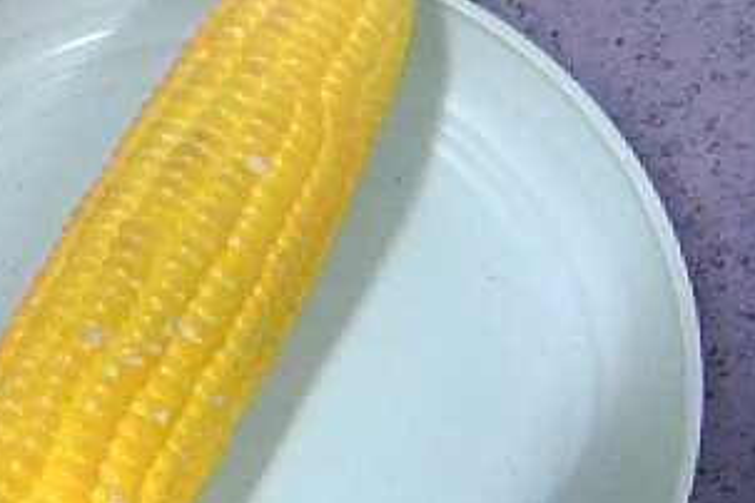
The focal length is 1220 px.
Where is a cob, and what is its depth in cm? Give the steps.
Location: (63, 474)
Opposite edges: (93, 189), (298, 307)
Size in the image = √((298 − 93)² + (307 − 189)²) = 237 px
Real size ≈ 4.5 cm
Distance = focal length × real size / size in the image = 1220 × 4.5 / 237 = 23.2 cm
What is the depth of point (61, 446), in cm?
21.3
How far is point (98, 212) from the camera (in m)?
0.228
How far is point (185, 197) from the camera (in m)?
0.223
